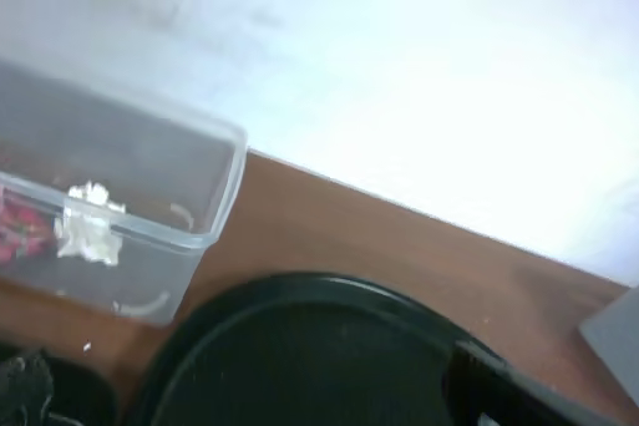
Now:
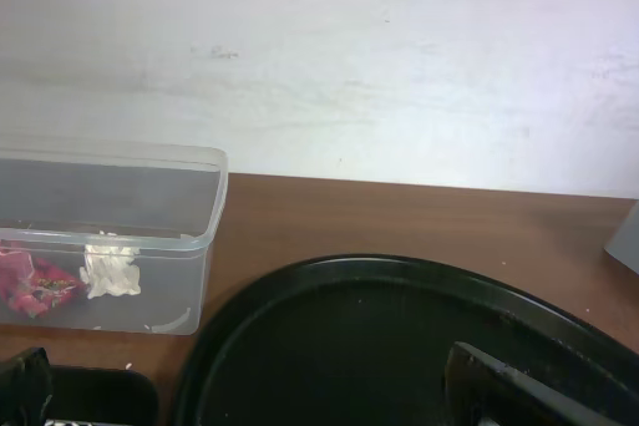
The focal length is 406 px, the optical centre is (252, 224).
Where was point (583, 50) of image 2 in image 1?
[626, 128]
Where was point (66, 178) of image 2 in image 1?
[62, 108]
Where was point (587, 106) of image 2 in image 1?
[606, 183]
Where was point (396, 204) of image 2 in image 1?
[396, 228]
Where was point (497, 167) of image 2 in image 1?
[501, 217]
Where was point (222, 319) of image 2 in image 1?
[200, 318]
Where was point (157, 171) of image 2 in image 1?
[166, 130]
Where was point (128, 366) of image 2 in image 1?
[87, 348]
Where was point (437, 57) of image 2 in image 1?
[485, 91]
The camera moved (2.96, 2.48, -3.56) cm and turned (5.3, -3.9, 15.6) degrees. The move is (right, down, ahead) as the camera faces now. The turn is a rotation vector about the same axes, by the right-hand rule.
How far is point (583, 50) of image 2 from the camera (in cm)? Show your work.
In image 1: (626, 128)
Lens distortion: small
With the camera's turn undone = (626, 128) rotated by (-5.3, 3.9, -15.6) degrees = (631, 58)
Disparity in x = 631 - 583 = 48 px
Pixels from centre = 631 - 252 = 379 px
Depth = (focal length * move right - pixels from centre * move ahead) / disparity = (406 * 2.96 - 379 * (-3.56)) / 48 = (1201.76 - (-1349.24)) / 48 = 2551 / 48 = 53.1 cm
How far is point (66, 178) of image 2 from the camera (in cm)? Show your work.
In image 1: (62, 108)
Lens distortion: small
With the camera's turn undone = (62, 108) rotated by (-5.3, 3.9, -15.6) degrees = (79, 199)
Disparity in y = 199 - 178 = 21 px
Pixels from centre = 199 - 224 = -25 px
Depth = (focal length * move down - pixels from centre * move ahead) / disparity = (406 * 2.48 - (-25) * (-3.56)) / 21 = (1006.88 - 89) / 21 = 917.88 / 21 = 43.7 cm
